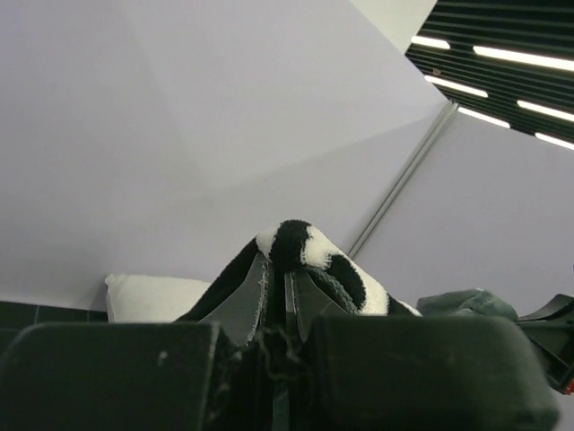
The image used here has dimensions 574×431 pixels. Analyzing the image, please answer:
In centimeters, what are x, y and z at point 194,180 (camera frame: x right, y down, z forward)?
(-22.3, -8.9, 83.7)

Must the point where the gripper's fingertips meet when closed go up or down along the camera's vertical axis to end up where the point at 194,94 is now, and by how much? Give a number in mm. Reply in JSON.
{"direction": "up", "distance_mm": 276}

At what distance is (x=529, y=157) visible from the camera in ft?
2.881

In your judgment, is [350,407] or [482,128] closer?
[350,407]

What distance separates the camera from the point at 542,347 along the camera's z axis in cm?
37.3

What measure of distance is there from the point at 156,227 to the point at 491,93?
342.4cm

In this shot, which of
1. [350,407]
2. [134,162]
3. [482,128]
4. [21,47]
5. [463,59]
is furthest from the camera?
[463,59]

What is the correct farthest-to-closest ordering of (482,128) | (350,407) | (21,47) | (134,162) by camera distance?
1. (482,128)
2. (134,162)
3. (21,47)
4. (350,407)

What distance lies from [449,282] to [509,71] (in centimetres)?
256.9

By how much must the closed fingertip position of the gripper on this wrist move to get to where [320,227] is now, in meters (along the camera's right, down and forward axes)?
(0.107, 0.014, 0.966)

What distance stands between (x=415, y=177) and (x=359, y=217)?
0.221 meters

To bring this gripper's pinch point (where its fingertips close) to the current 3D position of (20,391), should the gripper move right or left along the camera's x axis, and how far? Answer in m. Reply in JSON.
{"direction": "left", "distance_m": 0.020}

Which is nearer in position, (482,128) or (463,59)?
(482,128)

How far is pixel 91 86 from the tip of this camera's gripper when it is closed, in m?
0.666

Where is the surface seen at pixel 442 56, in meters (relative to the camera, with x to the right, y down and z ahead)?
(1.414, -1.473, 3.189)

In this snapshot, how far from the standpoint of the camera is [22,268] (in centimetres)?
76.0

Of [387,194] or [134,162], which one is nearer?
[134,162]

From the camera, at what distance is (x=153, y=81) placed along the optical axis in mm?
690

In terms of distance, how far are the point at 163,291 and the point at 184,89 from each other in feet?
1.443

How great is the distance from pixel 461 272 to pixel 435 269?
2.90 inches

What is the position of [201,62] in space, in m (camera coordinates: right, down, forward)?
(-0.176, -0.315, 0.711)

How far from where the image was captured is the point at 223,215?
92.4cm

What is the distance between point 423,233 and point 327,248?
0.992m

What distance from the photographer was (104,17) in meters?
0.602

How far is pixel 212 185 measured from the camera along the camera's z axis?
2.841ft

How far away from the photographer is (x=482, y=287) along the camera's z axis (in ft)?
2.883

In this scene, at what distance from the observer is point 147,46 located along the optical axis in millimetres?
653
